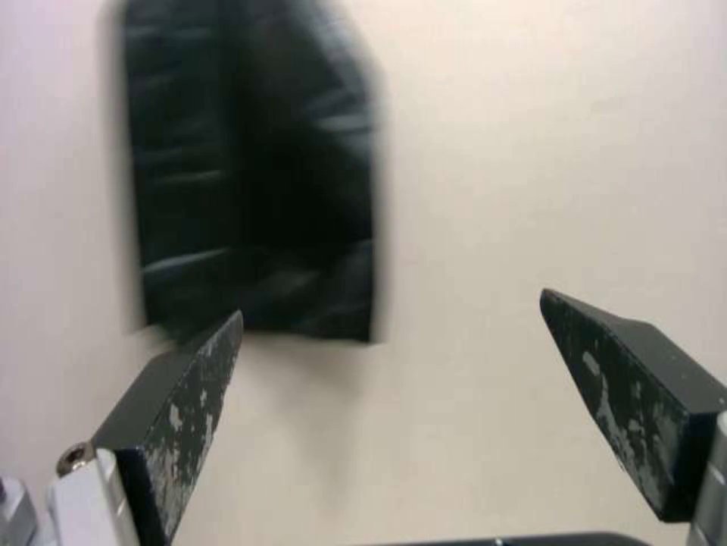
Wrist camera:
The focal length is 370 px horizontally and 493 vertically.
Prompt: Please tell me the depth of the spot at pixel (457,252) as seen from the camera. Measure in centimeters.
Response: 47.9cm

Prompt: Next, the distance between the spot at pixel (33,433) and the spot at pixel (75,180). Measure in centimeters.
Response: 29.1cm

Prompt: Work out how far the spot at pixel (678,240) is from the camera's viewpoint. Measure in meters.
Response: 0.467m

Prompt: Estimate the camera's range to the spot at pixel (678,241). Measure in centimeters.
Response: 46.8cm

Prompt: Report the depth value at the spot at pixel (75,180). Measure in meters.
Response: 0.479m

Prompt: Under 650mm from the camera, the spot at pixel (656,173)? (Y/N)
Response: Y

